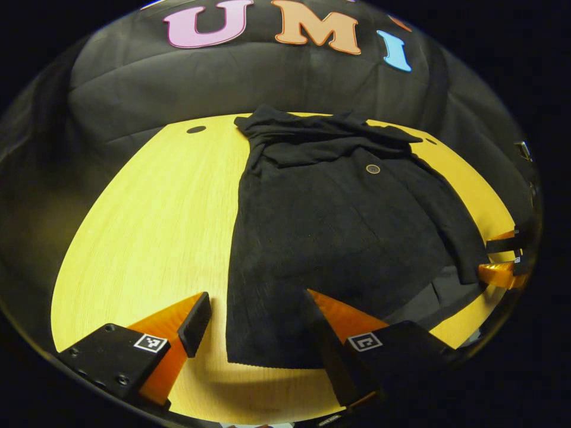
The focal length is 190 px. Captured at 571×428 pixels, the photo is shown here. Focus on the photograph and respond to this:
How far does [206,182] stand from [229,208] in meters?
0.07

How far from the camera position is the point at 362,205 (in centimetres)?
19.6

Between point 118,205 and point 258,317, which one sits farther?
point 118,205

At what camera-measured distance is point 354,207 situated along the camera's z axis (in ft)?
0.64

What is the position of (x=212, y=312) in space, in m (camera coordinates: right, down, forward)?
(-0.052, 0.085, 0.116)

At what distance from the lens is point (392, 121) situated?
23.95 inches

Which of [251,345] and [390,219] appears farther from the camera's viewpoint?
[390,219]

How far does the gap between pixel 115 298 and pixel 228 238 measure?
0.439ft

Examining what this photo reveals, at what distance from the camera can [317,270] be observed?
144 millimetres

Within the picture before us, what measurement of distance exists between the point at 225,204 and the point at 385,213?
177 millimetres

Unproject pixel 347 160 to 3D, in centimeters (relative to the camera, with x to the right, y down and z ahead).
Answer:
(9.4, -8.8, 26.0)

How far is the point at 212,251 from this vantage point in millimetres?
155

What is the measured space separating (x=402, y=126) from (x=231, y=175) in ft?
2.51

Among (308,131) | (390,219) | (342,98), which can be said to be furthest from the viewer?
(342,98)

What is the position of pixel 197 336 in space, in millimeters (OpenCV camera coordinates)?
(-53, 92, 88)

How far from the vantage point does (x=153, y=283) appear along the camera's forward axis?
4.80 inches

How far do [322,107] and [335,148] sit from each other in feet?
1.58

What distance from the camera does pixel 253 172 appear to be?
9.41 inches

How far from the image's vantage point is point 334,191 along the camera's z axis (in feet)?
0.69

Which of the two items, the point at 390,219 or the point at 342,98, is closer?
the point at 390,219

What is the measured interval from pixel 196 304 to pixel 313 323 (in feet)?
0.26

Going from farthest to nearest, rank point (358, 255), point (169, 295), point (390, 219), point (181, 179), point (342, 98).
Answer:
point (342, 98)
point (181, 179)
point (390, 219)
point (358, 255)
point (169, 295)

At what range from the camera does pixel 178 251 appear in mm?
150
